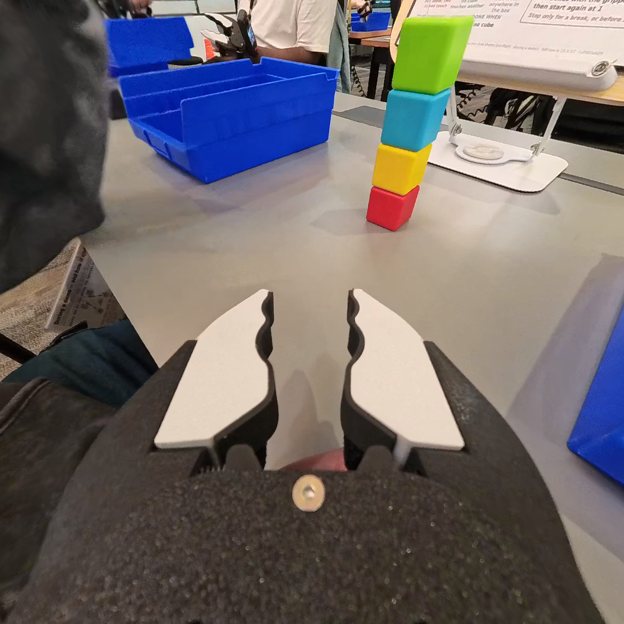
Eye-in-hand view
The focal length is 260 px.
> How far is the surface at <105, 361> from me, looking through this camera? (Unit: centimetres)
34.4
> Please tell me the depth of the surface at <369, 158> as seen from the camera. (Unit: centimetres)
45.2
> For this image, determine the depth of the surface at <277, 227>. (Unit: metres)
0.318
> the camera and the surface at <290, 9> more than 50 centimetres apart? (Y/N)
Y
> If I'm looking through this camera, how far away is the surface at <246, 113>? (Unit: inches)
14.4
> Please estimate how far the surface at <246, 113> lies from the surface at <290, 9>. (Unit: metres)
1.032
